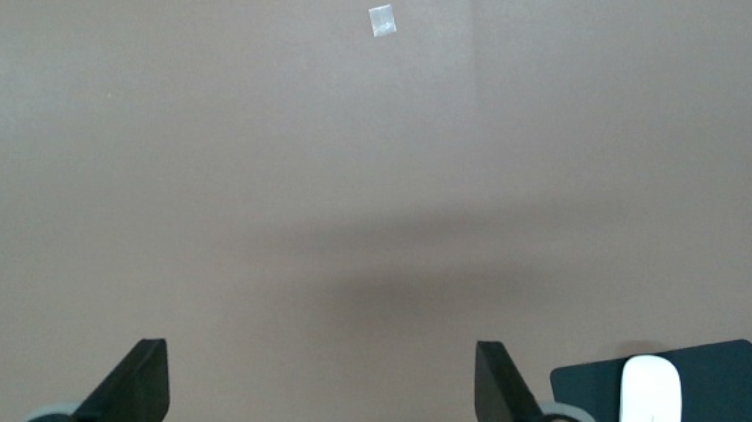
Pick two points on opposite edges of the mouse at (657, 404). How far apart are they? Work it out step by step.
True size: about 5.9 cm
Endpoints: (620, 403), (680, 405)
Size in the image = sqrt((680 - 620)^2 + (405 - 403)^2) = 60 px
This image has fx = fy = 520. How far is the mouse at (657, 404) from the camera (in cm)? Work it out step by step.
Depth = focal length * true size / size in the image = 520 * 5.9 / 60 = 51.1 cm
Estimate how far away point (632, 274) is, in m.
0.54
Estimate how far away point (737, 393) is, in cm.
53.8
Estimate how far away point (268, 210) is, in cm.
59.1
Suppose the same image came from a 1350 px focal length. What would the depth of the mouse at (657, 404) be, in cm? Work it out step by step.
Depth = focal length * true size / size in the image = 1350 * 5.9 / 60 = 132.8 cm
